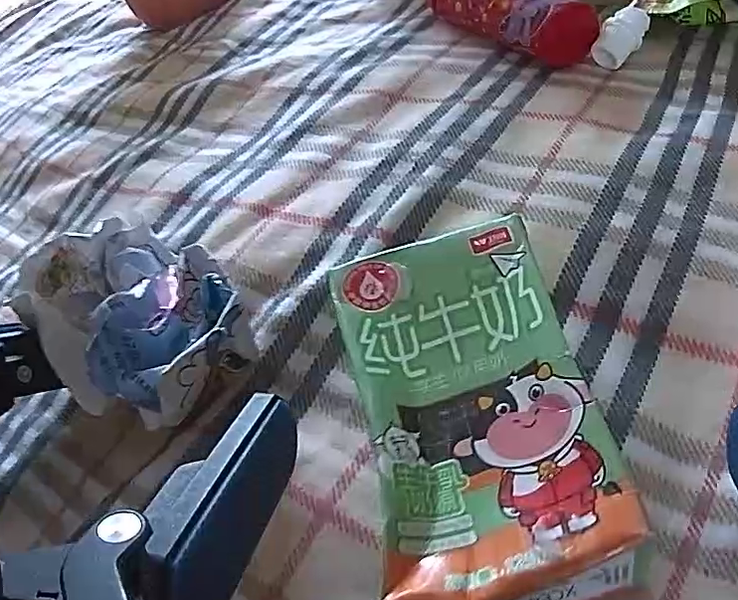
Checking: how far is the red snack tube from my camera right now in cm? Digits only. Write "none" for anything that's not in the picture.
23.4
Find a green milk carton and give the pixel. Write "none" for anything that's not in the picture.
[496, 416]
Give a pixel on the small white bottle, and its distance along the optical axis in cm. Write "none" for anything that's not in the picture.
[621, 36], 22.0 centimeters
